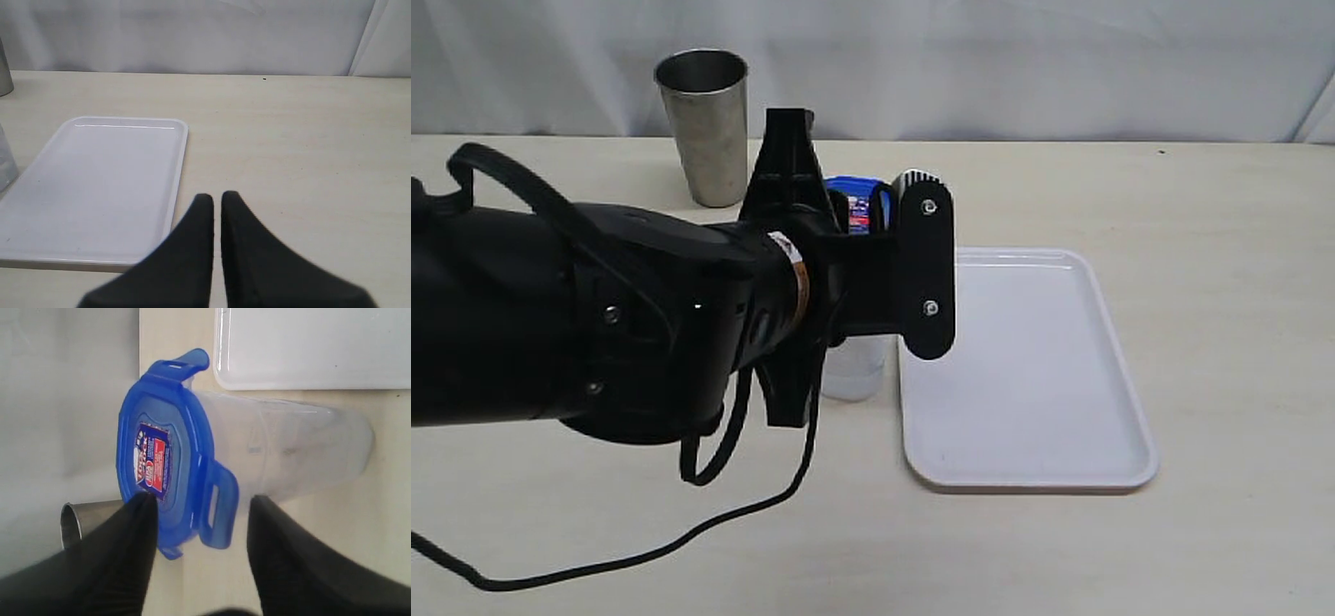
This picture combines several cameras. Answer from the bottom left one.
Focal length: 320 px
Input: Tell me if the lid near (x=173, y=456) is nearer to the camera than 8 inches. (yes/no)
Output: Yes
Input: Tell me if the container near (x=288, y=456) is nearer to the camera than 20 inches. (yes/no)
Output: Yes
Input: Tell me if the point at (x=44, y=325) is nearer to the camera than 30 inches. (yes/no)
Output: Yes
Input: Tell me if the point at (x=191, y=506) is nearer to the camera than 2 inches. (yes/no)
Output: No
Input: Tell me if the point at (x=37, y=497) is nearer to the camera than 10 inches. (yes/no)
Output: No
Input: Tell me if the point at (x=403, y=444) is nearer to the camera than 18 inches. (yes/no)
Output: Yes
